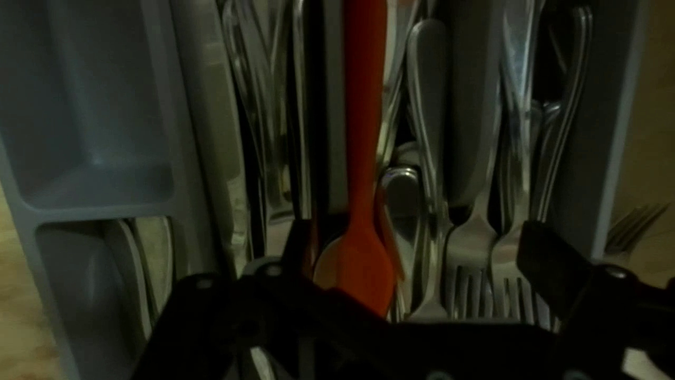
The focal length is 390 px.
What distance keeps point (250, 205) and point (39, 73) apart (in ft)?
0.340

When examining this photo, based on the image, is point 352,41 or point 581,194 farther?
point 581,194

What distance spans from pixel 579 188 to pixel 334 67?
0.131 m

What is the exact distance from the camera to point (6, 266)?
21.0cm

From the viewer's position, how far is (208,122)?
0.521 ft

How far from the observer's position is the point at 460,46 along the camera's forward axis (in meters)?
0.166

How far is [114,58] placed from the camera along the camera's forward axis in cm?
17.7

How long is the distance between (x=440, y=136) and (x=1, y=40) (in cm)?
18.1

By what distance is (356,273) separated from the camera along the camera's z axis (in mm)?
186

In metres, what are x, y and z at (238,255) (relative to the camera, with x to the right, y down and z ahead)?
(-0.047, 0.030, 0.179)

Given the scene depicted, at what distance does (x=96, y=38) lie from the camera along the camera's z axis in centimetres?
17.4

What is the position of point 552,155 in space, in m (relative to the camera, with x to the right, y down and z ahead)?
(0.103, -0.017, 0.189)

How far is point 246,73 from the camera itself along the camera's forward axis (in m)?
0.149

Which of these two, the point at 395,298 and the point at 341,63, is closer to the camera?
the point at 341,63

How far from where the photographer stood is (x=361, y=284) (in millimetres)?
188

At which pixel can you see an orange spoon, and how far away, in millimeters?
(364, 253), 185 millimeters

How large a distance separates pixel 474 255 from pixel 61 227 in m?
0.194
